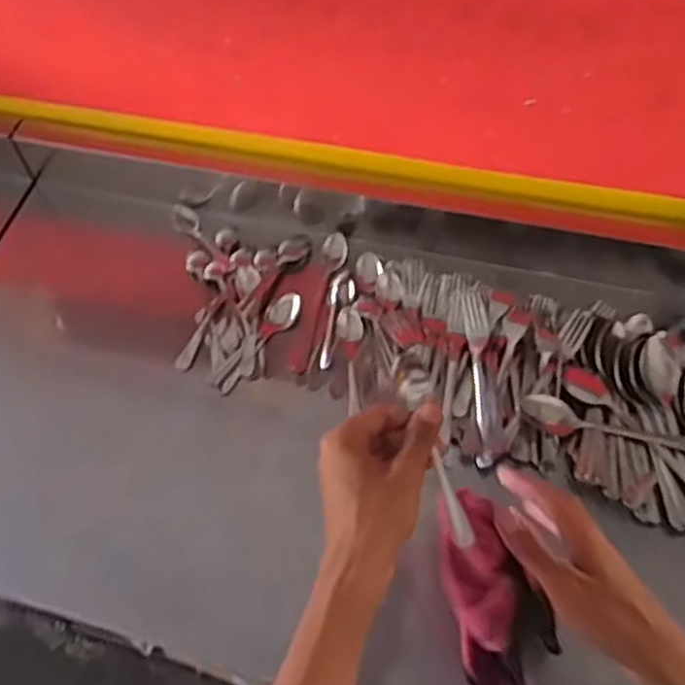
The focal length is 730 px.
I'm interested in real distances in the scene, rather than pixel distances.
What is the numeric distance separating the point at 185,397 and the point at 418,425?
0.372 metres

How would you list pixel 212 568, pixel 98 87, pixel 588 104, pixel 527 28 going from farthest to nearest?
pixel 98 87 → pixel 212 568 → pixel 588 104 → pixel 527 28

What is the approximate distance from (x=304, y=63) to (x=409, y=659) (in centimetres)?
64.6

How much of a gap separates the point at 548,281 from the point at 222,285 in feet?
1.288

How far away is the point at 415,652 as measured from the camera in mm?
880

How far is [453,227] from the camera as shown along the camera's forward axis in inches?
36.65

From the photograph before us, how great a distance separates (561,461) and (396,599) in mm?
256

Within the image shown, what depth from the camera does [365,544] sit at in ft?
1.556

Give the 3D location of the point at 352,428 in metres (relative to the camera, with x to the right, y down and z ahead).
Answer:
(0.005, 0.052, 0.526)

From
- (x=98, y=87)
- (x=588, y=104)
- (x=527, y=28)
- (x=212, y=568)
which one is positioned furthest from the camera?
(x=98, y=87)

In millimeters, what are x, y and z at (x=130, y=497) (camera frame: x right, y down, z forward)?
(-221, 150, 798)

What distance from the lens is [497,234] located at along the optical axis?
3.015 feet

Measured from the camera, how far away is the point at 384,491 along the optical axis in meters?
0.499

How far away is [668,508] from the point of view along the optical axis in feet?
2.495

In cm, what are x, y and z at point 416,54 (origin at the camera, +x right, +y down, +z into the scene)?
(7.3, -28.8, 68.9)

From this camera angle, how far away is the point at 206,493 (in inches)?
31.89

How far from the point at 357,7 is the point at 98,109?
419 millimetres

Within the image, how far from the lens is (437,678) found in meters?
0.880

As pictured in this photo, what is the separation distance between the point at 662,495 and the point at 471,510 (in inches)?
8.96

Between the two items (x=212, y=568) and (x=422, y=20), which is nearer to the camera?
(x=422, y=20)

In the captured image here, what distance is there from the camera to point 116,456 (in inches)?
31.58

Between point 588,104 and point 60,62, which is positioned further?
point 60,62

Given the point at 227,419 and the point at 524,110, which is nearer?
the point at 524,110
